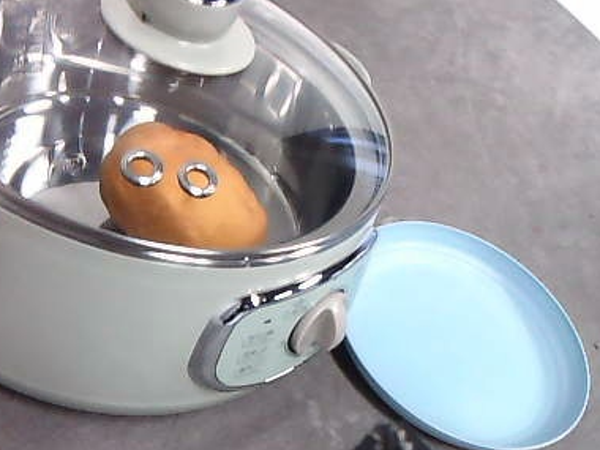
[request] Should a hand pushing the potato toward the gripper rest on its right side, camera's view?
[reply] no
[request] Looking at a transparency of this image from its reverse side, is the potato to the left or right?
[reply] right
